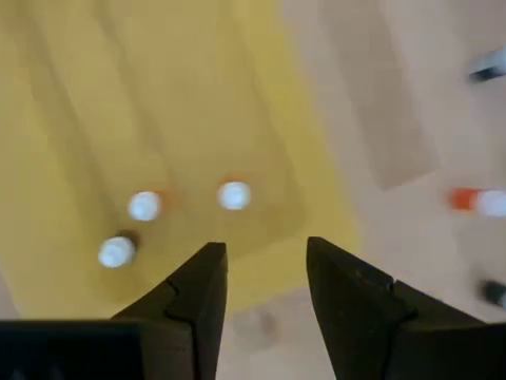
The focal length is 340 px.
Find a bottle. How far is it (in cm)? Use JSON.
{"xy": [497, 204], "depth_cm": 22.0}
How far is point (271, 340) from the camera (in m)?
0.254
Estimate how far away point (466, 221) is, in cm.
26.1
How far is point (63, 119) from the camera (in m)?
0.232
